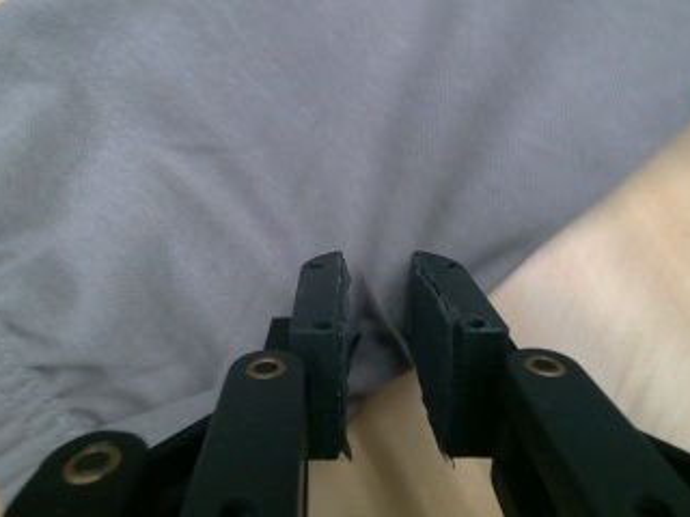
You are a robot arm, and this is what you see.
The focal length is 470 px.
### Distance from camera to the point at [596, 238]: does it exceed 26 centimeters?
No.

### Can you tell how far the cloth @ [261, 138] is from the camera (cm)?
Approx. 12.8 centimeters.

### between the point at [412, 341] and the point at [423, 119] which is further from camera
The point at [423, 119].

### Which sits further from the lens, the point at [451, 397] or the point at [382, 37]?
The point at [382, 37].

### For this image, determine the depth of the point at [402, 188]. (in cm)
Approx. 12.5 centimeters.

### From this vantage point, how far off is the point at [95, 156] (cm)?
Approx. 12.3 centimeters.

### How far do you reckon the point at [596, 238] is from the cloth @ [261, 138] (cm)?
Approx. 10.0 centimeters.

